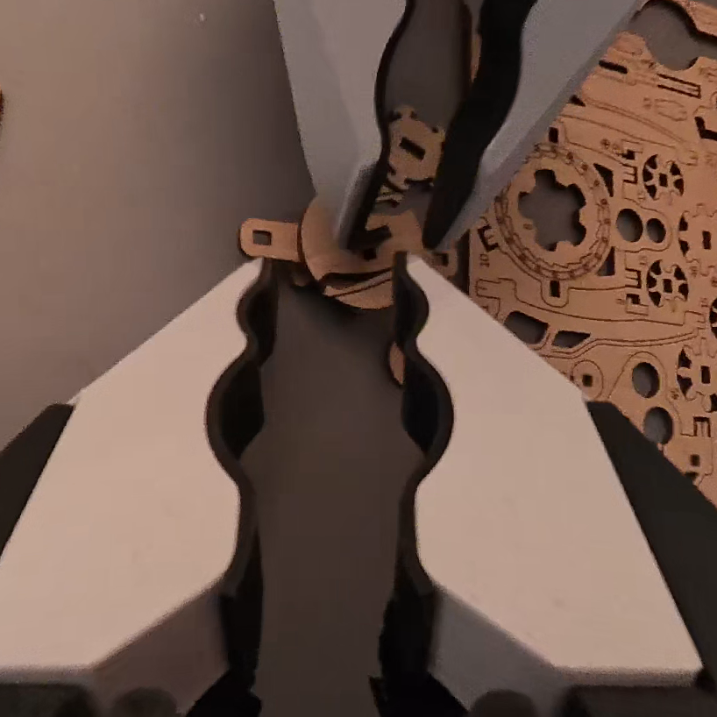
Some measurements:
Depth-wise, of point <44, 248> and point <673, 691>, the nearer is point <673, 691>.
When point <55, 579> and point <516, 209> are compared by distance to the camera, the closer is point <55, 579>.
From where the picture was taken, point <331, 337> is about 0.170 m away.
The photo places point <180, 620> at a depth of 0.069 m.
